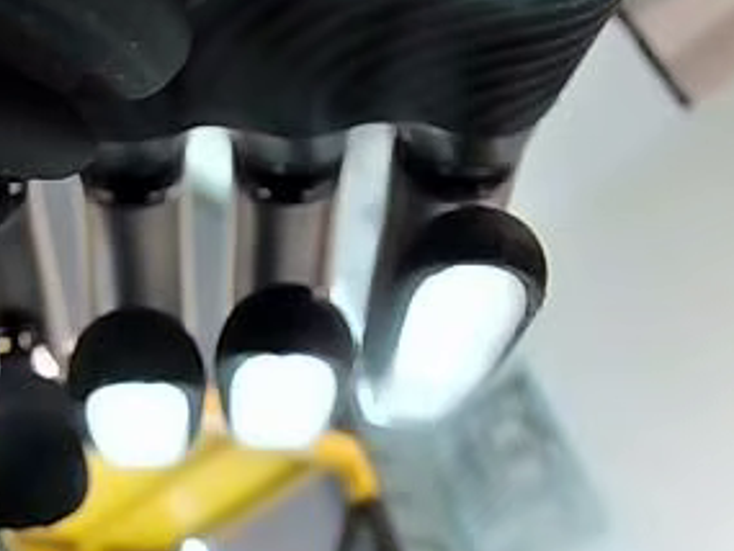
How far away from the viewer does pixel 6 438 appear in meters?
0.09

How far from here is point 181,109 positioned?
0.09 meters

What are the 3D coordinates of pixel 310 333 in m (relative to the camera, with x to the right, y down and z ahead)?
(-0.008, 0.008, 0.113)

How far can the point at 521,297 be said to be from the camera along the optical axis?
0.355 feet

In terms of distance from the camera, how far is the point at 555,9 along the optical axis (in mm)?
89

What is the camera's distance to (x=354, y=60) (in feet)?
0.29

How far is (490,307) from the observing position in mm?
109

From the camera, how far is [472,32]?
0.292ft

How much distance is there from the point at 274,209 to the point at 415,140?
22 mm

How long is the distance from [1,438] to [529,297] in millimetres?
70

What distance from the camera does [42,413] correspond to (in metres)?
0.10

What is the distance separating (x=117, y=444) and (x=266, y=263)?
0.03 meters

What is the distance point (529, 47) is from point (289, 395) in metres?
0.05

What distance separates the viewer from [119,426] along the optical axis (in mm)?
106

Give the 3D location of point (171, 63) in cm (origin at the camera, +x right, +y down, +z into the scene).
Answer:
(-1.6, -1.7, 6.6)

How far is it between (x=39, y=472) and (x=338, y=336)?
4.6 centimetres

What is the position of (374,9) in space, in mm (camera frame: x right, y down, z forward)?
(0, -25, 84)
